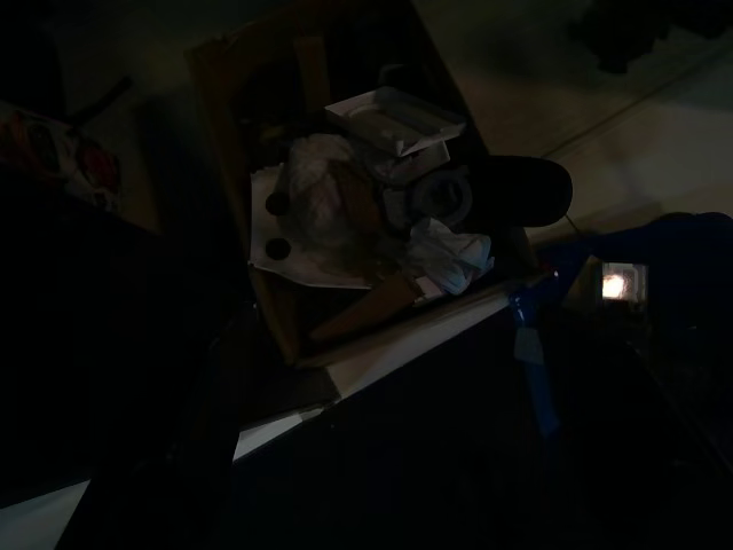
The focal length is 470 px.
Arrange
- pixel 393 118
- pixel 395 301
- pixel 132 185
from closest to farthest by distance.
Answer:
pixel 395 301
pixel 393 118
pixel 132 185

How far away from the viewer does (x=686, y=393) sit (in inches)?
21.08

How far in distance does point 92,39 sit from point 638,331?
0.967m

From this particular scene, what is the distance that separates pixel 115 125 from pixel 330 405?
580mm

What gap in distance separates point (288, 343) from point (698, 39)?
0.692 metres

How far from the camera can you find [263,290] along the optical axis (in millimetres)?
493

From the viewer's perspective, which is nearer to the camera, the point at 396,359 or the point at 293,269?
the point at 293,269

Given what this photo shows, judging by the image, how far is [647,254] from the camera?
22.90 inches

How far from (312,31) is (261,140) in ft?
0.493

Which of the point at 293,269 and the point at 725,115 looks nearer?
the point at 293,269

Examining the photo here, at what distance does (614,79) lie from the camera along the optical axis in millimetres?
649

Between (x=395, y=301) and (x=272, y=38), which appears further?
(x=272, y=38)

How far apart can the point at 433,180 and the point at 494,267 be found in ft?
0.373

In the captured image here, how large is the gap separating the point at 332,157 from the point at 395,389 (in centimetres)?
31.3

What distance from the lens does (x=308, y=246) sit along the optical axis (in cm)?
51.2

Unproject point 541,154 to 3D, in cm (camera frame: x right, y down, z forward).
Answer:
(24.9, -17.3, 64.8)

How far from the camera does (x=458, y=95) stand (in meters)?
0.517

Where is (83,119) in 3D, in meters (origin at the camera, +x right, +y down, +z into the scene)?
(-0.475, -0.266, 0.780)

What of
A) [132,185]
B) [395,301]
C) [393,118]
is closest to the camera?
[395,301]

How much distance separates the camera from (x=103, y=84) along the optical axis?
787 millimetres

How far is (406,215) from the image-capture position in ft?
1.586

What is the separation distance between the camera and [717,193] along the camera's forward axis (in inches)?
23.48

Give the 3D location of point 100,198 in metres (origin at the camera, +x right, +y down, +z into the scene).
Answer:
(-0.378, -0.112, 0.662)
